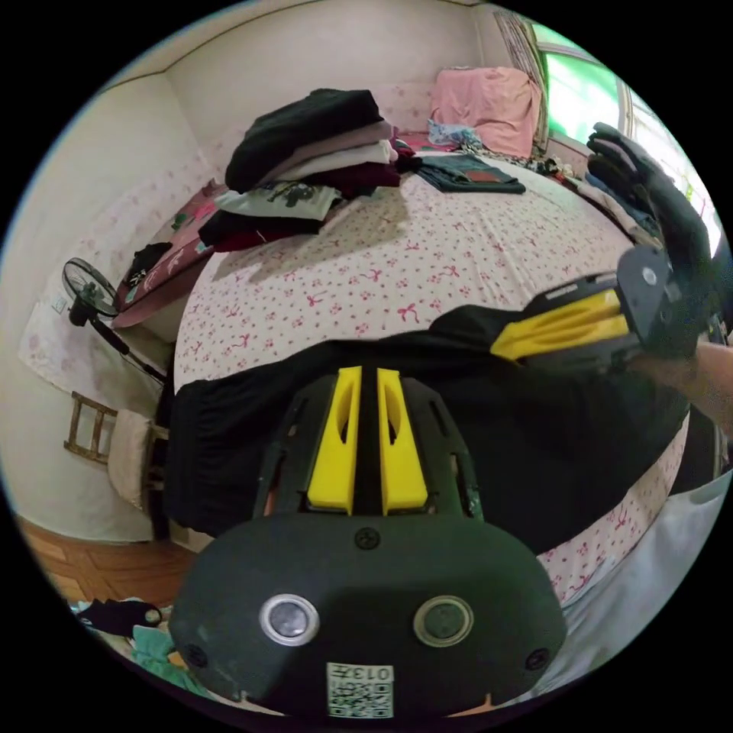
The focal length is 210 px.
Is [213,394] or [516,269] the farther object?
[516,269]

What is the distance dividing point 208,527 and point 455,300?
1.523ft

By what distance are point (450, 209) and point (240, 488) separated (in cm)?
66.3

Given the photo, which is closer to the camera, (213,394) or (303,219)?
(213,394)

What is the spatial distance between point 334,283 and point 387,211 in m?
0.276

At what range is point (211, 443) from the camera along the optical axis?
8.49 inches

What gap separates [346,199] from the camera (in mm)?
492

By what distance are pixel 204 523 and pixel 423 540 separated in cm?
29.7

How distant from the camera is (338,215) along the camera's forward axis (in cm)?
45.3

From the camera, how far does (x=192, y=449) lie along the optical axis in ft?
0.689

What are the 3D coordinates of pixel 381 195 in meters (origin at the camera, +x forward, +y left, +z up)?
(0.485, -0.030, 0.495)

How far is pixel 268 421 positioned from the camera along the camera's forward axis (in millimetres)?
234

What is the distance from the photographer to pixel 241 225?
38.2cm

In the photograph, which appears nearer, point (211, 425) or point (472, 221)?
point (211, 425)

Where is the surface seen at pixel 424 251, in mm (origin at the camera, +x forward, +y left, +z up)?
(354, -98, 222)

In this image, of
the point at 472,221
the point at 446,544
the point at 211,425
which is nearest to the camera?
the point at 446,544

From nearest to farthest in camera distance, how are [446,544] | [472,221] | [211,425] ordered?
1. [446,544]
2. [211,425]
3. [472,221]

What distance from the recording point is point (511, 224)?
366 millimetres

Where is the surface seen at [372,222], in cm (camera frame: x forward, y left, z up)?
(42.3, -0.3, 34.2)

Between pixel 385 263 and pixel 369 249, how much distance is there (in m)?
0.061

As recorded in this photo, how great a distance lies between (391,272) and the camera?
341 millimetres

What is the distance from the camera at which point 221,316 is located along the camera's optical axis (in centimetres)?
38.2

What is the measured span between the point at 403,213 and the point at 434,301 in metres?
0.295
